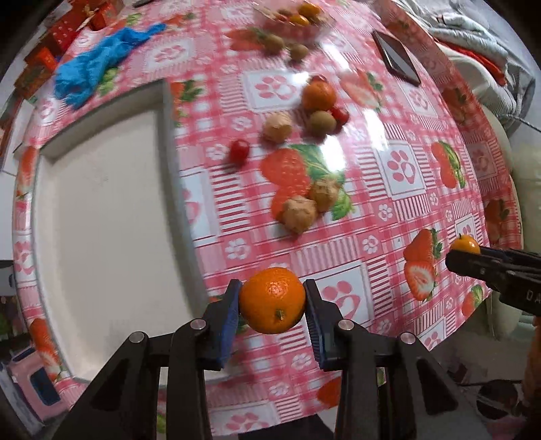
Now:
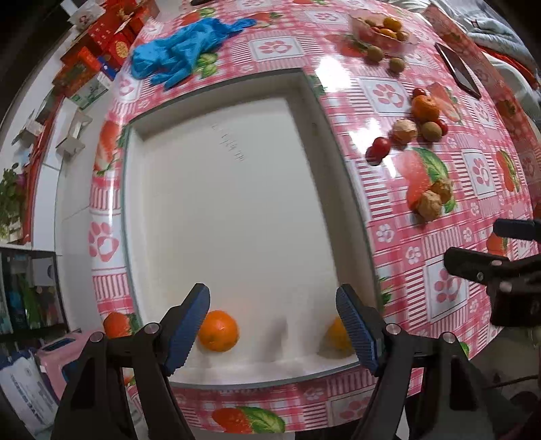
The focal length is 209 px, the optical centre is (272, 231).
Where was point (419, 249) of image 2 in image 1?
[288, 265]
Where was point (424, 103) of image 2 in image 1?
[313, 89]
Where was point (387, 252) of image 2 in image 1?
[240, 270]
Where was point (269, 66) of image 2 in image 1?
[155, 77]
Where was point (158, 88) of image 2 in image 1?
[70, 109]
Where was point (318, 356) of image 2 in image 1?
hidden
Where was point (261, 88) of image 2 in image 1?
[133, 105]
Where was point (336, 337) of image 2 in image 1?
hidden
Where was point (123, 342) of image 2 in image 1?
on the gripper
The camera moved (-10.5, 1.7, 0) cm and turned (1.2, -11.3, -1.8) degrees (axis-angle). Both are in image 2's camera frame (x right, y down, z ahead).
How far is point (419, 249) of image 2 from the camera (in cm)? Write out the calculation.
In image 1: (288, 265)
Lens distortion: too large to triangulate
Estimated depth ≈ 17.9 cm
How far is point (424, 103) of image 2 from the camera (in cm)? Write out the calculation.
In image 1: (313, 89)
Lens distortion: too large to triangulate
Estimated depth ≈ 16.9 cm
